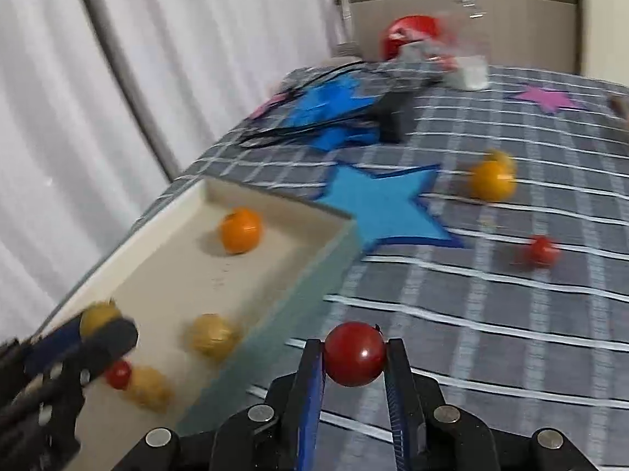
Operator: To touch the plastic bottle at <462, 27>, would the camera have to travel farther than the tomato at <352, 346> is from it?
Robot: yes
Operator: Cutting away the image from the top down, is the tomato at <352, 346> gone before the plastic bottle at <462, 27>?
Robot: no
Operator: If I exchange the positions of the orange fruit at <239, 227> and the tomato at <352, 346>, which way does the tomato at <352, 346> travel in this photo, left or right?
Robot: left
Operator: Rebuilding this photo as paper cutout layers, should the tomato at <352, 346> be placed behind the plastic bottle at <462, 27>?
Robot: no
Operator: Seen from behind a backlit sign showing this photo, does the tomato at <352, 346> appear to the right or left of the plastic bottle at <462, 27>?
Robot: right
